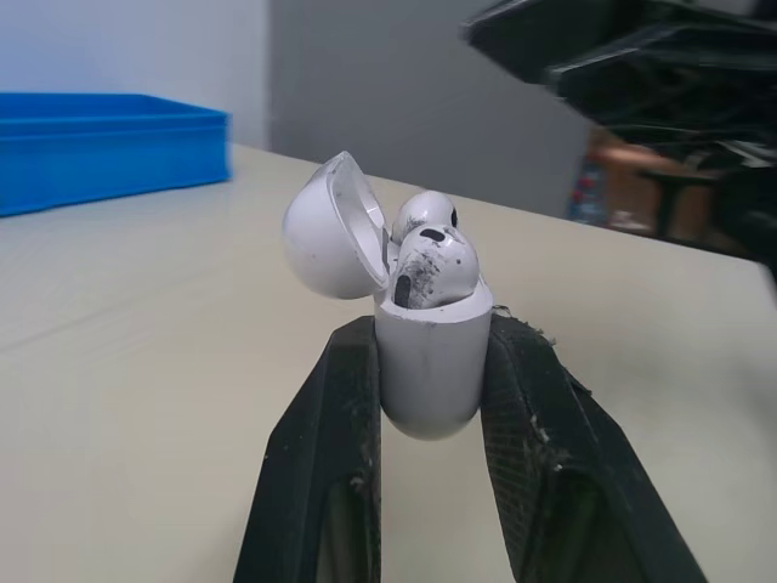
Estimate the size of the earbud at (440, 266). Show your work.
Physical size ~ 1.3 cm
Edges: (397, 266), (478, 266)
Size in the image = 478 - 397 = 81 px
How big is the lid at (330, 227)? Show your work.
Physical size ~ 2.1 cm
Edges: (309, 181), (363, 297)
Size in the image = sqrt((363 - 309)**2 + (297 - 181)**2) = 128 px
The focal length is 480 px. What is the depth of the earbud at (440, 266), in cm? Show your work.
Distance = focal length * physical size / size in the image = 480 * 1.3 / 81 = 7.7 cm
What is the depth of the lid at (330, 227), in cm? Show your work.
Distance = focal length * physical size / size in the image = 480 * 2.1 / 128 = 7.9 cm
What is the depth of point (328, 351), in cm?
7.7
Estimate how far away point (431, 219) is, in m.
0.091
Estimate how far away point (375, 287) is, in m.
0.077
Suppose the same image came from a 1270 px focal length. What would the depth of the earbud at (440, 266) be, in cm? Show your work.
Distance = focal length * physical size / size in the image = 1270 * 1.3 / 81 = 20.4 cm
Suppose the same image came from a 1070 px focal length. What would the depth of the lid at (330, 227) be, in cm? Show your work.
Distance = focal length * physical size / size in the image = 1070 * 2.1 / 128 = 17.6 cm
